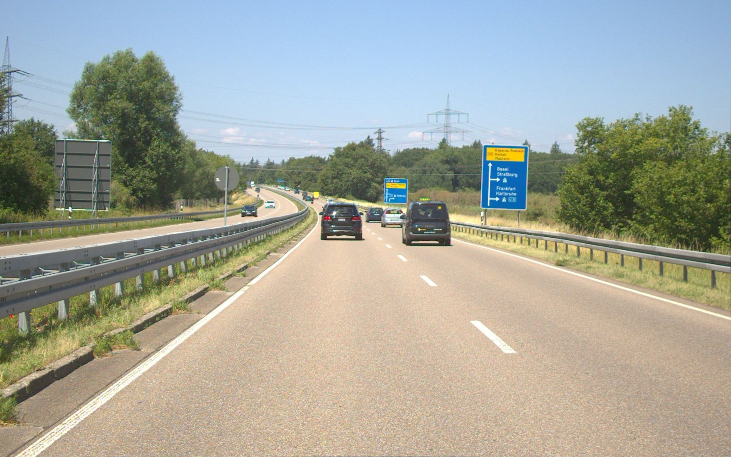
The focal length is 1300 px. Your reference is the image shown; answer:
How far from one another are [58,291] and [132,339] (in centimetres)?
101

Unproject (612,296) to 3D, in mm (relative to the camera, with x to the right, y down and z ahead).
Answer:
(4418, 1277, 23156)

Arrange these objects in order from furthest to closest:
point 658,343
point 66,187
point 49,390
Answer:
point 66,187, point 658,343, point 49,390

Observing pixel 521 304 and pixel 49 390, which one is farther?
pixel 521 304

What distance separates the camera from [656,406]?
402 inches

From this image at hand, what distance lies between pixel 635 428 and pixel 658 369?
11.9 feet

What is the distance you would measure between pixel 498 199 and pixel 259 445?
63.8 meters

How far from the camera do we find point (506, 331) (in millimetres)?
16561

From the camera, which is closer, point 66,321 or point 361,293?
point 66,321

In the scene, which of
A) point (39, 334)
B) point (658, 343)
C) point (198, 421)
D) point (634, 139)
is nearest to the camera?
point (198, 421)

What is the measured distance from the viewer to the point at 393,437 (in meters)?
8.77

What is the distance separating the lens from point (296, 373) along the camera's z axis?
1209 centimetres

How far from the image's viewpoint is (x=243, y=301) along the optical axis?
2147 cm

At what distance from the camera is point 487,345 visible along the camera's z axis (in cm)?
1479

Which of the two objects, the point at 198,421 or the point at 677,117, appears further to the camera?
the point at 677,117

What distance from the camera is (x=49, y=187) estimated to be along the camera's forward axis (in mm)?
71776

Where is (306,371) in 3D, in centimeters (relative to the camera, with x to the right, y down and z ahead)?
(-53, 139, 1230)

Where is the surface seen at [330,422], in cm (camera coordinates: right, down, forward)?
(-24, 141, 937)

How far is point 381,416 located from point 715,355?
226 inches

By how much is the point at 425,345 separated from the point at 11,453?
7165 mm

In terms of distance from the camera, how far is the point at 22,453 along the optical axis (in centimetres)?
809

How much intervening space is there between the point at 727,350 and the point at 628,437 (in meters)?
6.00

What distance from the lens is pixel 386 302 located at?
2136 centimetres
